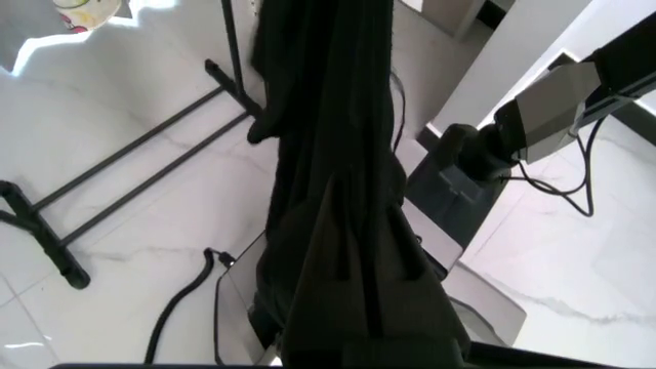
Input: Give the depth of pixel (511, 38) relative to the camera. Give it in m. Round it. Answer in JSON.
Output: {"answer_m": 0.8}
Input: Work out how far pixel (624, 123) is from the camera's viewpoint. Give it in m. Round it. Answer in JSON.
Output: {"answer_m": 1.4}
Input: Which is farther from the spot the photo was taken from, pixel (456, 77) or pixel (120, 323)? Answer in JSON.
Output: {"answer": "pixel (456, 77)"}
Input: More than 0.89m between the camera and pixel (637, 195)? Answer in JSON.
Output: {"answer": true}
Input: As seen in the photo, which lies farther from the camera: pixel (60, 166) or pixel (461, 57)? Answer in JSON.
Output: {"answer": "pixel (461, 57)"}
